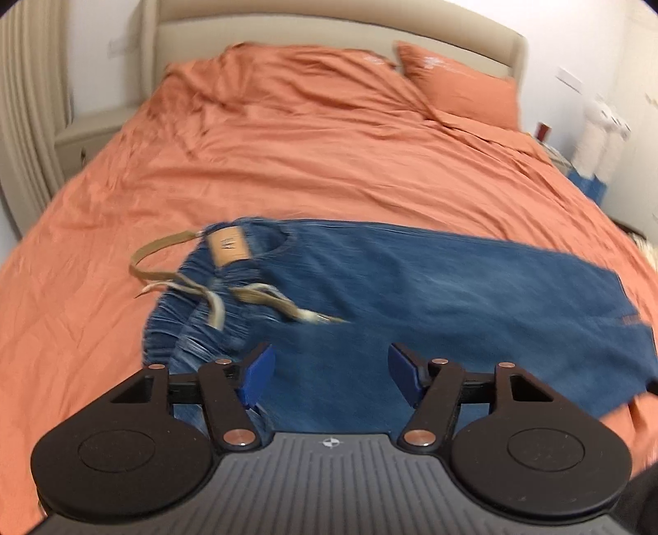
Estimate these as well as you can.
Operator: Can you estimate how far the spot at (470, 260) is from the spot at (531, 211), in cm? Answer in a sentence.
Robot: Going straight from the spot at (531, 211) to the spot at (470, 260) covers 33.7 centimetres.
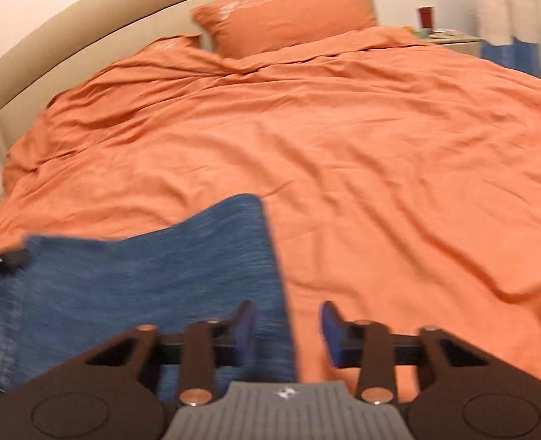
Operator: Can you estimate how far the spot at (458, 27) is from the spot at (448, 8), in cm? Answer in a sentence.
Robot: Going straight from the spot at (448, 8) to the spot at (458, 27) covers 12.6 centimetres.
